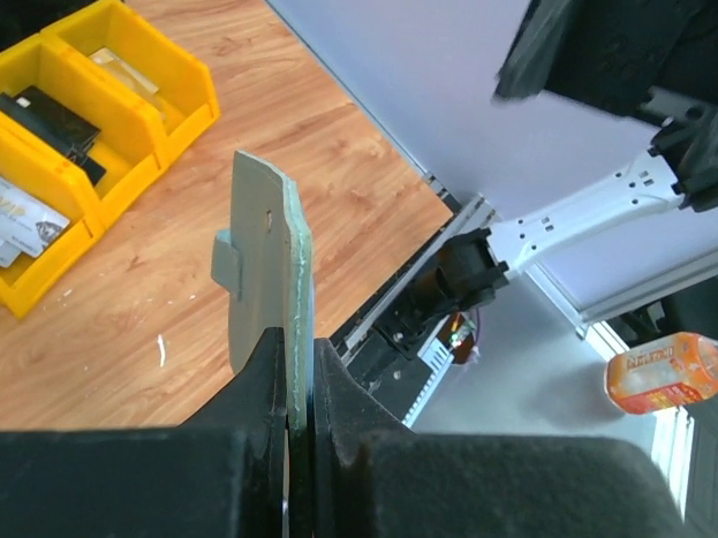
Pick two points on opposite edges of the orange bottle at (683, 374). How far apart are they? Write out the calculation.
Real span ≈ 10.2 cm
Endpoints: (673, 334), (690, 402)
Span in the image = √((690 − 673)² + (402 − 334)²) = 70 px
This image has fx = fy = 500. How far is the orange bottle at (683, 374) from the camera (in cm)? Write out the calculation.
Distance from the camera = focal length × real span ÷ span in the image = 500 × 10.2 ÷ 70 = 72.9 cm
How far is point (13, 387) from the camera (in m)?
0.427
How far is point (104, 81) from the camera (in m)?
0.518
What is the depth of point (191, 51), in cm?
71.8
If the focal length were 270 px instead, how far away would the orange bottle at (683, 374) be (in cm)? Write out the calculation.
Distance from the camera = focal length × real span ÷ span in the image = 270 × 10.2 ÷ 70 = 39.3 cm
